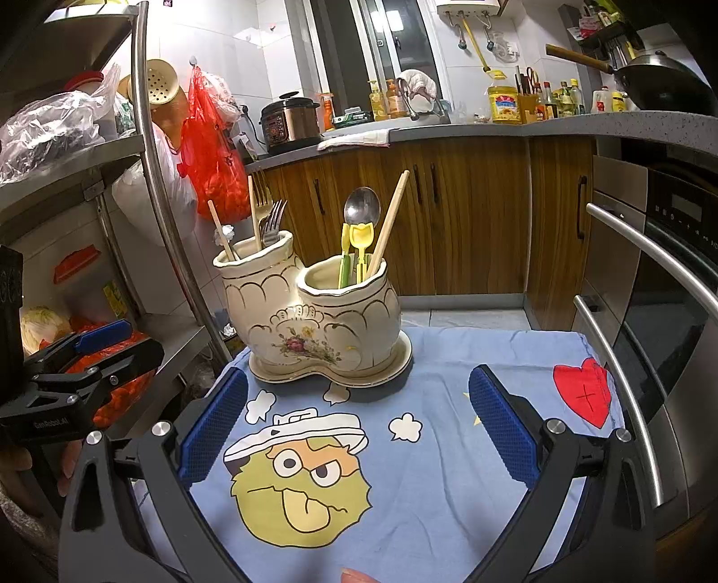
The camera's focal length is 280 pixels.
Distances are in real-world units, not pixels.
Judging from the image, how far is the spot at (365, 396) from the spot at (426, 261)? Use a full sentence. distance from the spot at (365, 396) to the spot at (426, 261) is roughly 92.0 centimetres
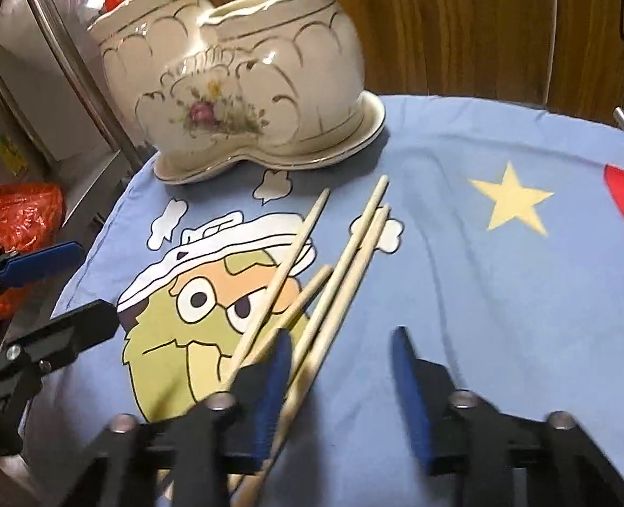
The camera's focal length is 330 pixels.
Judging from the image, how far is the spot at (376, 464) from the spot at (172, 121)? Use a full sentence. distance from the spot at (376, 464) to the spot at (172, 121) is roughly 21.5 centimetres
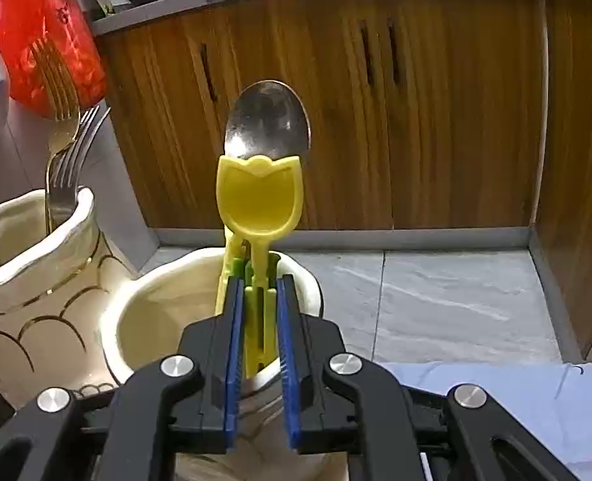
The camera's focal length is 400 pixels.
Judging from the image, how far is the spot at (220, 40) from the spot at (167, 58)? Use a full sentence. distance from the spot at (220, 40) to the spot at (167, 58) is roughly 16.3 centimetres
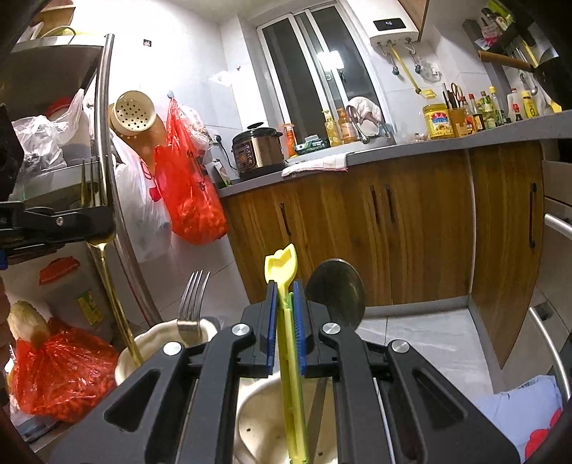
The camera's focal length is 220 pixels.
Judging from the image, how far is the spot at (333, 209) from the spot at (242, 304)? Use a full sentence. distance from the spot at (333, 209) to the spot at (242, 304) is roughly 74.0 centimetres
